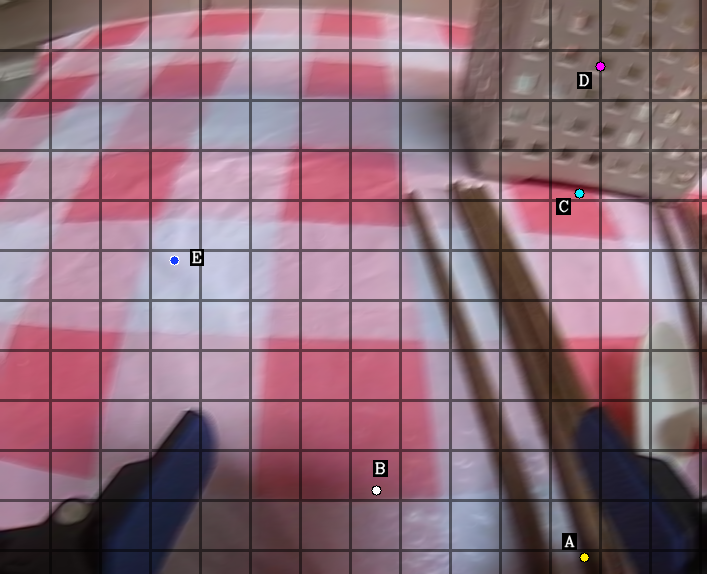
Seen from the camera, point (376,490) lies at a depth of 12.9 cm.
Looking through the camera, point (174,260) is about 18.0 cm away.
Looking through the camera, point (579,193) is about 22.6 cm away.
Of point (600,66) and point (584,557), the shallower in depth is point (584,557).
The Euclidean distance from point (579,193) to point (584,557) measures 18.5 cm.
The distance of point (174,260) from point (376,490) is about 11.9 cm.
